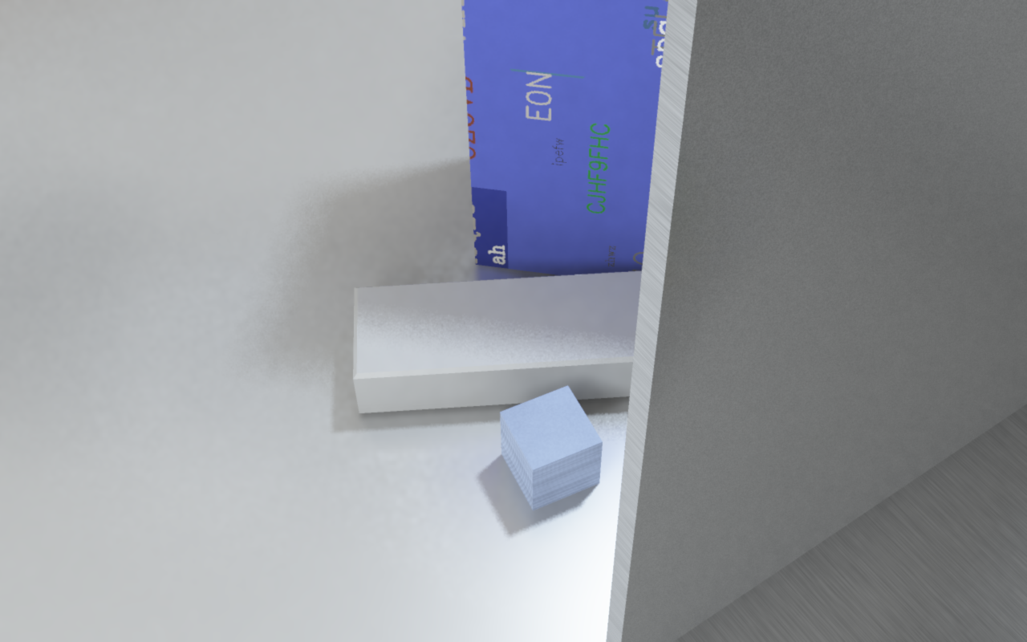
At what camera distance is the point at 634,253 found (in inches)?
18.72

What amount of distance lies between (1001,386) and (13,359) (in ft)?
1.127

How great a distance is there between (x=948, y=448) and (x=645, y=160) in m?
0.139

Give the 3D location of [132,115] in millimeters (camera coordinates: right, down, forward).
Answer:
(-163, -88, 554)

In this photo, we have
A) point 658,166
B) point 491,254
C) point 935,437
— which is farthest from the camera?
point 491,254

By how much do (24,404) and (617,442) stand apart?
21.0 cm

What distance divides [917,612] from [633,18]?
202 millimetres

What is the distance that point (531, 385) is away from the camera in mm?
446

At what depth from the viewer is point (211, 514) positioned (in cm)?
42.9

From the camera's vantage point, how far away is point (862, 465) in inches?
15.15

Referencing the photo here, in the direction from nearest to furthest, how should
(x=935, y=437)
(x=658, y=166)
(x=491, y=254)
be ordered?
(x=658, y=166) → (x=935, y=437) → (x=491, y=254)

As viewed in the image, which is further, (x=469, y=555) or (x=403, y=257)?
(x=403, y=257)

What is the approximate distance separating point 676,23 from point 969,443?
28.1 centimetres

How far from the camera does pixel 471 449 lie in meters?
0.444

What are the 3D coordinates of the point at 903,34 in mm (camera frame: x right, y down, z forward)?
(71, -52, 235)

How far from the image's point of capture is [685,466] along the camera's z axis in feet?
1.011

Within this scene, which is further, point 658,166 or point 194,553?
point 194,553

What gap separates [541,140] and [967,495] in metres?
0.183

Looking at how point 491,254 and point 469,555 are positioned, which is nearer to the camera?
point 469,555

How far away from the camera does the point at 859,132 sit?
9.83 inches

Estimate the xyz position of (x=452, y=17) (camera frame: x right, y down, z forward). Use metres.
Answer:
(-0.028, -0.139, 0.594)

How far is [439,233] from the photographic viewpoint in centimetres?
50.8

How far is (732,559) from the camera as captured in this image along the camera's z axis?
0.373 m
